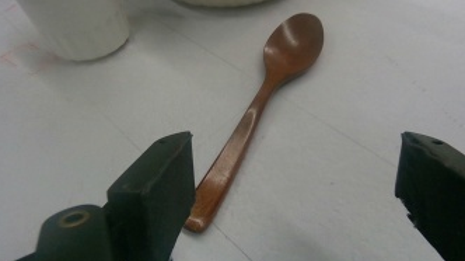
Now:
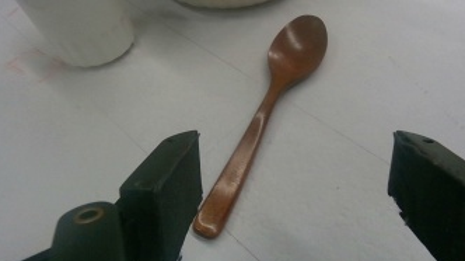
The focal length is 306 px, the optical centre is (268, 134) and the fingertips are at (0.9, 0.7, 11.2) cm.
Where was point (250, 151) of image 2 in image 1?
[242, 145]
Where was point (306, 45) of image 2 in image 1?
[302, 42]
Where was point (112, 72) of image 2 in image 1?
[106, 66]
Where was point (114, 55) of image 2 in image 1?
[108, 49]
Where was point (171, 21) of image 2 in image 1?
[168, 19]
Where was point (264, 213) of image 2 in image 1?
[254, 208]
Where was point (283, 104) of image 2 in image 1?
[277, 100]
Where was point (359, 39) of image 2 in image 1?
[355, 38]
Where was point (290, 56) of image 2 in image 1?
[286, 52]
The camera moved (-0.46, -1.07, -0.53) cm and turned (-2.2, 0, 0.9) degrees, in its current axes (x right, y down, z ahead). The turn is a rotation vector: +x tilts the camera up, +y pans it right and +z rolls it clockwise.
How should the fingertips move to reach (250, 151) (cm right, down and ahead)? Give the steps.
Match in image 1: (242, 145)
Lens distortion: small
With the camera's turn undone = (242, 145) rotated by (2.2, 0, -0.9) degrees = (242, 134)
Disparity in y = 134 - 151 = -17 px
Pixels from centre = 134 - 134 = 0 px
Depth = (focal length · move down - pixels from centre · move ahead) / disparity = (306 · (-1.07) - 0 · (-0.53)) / (-17) = (-327.42 - 0) / (-17) = -327.42 / (-17) = 19.3 cm
Right of the camera = (x - centre x) · depth / focal length = (250 - 268) · 19.3 / 306 = -1.1 cm
Down from the camera = (y - centre y) · depth / focal length = (151 - 134) · 19.3 / 306 = 1.1 cm
Offset = (right, down, depth) - fingertips = (-1.1, 1.1, 19.3) - (0.9, 0.7, 11.2) = (-2.0, 0.4, 8.1) cm
Would the fingertips close on that exact spot? no
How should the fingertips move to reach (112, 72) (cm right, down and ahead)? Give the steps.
Match in image 1: (106, 66)
Lens distortion: small
With the camera's turn undone = (106, 66) rotated by (2.2, 0, -0.9) degrees = (103, 56)
Disparity in y = 56 - 72 = -16 px
Pixels from centre = 56 - 134 = -78 px
Depth = (focal length · move down - pixels from centre · move ahead) / disparity = (306 · (-1.07) - (-78) · (-0.53)) / (-16) = (-327.42 - 41.34) / (-16) = -368.76 / (-16) = 23.0 cm
Right of the camera = (x - centre x) · depth / focal length = (112 - 268) · 23.0 / 306 = -11.7 cm
Down from the camera = (y - centre y) · depth / focal length = (72 - 134) · 23.0 / 306 = -4.7 cm
Offset = (right, down, depth) - fingertips = (-11.7, -4.7, 23.0) - (0.9, 0.7, 11.2) = (-12.6, -5.4, 11.8) cm
Would the fingertips close on that exact spot? no
